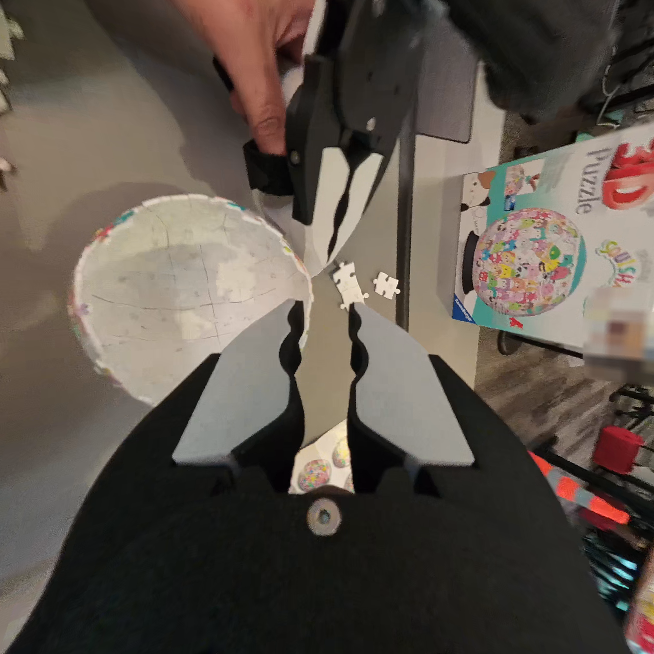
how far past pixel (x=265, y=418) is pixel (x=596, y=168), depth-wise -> 17.4 cm
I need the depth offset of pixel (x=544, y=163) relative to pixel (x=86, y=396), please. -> 6.6 cm
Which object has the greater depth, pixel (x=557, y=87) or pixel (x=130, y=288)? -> Pixel (x=130, y=288)
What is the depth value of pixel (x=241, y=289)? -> 18.0 cm
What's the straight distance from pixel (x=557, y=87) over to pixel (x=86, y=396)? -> 31.5 cm
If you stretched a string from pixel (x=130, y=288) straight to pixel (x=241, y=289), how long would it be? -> 5.9 cm
